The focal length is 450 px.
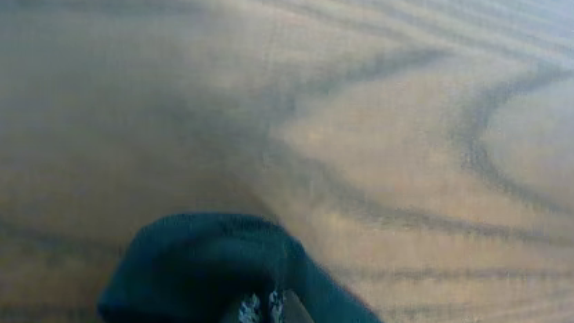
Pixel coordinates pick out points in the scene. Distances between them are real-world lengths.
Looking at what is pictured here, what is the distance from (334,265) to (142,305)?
5.6 centimetres

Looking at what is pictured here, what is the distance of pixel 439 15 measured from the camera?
7.56 inches

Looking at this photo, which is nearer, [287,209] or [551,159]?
[287,209]

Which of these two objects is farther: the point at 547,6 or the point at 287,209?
the point at 547,6

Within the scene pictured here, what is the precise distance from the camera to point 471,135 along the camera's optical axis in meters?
0.178

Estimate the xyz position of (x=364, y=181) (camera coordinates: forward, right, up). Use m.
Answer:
(0.146, 0.025, -0.006)

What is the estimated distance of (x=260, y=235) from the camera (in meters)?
0.119

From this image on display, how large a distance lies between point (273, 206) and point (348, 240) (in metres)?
0.026

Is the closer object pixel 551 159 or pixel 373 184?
pixel 373 184

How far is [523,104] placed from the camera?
0.663 ft

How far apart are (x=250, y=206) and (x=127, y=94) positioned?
1.75 inches

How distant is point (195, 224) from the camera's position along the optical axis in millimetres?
111

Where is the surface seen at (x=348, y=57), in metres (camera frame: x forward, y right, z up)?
(0.159, 0.022, 0.037)

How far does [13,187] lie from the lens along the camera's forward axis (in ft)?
0.318

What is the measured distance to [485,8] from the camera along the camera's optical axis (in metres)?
0.211

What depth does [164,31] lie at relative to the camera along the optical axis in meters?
0.127

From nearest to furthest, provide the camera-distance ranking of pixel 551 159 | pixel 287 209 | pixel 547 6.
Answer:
1. pixel 287 209
2. pixel 551 159
3. pixel 547 6

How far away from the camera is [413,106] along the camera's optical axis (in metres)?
0.167

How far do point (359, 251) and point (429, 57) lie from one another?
89mm

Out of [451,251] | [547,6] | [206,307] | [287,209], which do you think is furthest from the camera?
[547,6]

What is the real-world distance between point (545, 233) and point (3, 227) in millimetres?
186

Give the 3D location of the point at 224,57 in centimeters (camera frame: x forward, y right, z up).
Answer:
(13.4, -1.9, 3.1)
